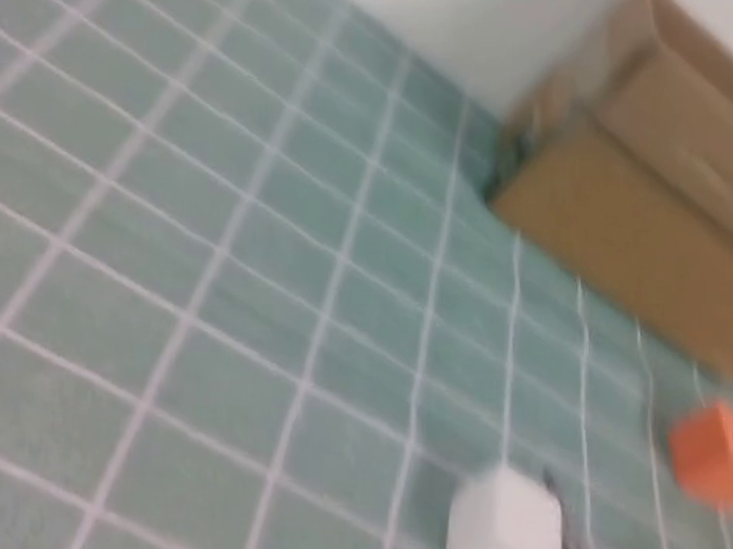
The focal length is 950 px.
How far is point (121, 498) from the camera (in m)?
0.273
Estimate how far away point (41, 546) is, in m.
0.250
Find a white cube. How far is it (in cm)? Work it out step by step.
Pixel: (504, 532)
Edge pixels: (449, 523), (561, 523)
Size in the image = 561 - 449 = 112 px
Real size ≈ 4.1 cm
Distance = focal length * real size / size in the image = 950 * 4.1 / 112 = 34.8 cm
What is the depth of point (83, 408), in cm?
28.2
